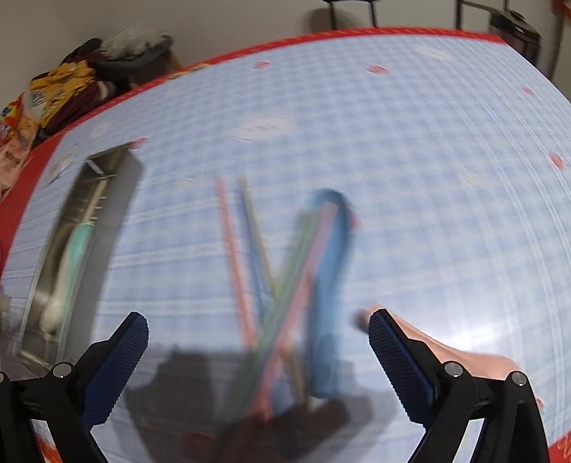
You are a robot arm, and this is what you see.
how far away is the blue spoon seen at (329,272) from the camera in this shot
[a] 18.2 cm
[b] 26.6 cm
a

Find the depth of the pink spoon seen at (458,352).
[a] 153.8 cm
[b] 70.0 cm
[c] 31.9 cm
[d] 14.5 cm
d

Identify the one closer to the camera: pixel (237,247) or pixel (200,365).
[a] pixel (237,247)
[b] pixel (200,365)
b

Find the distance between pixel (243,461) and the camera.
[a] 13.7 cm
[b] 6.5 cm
a

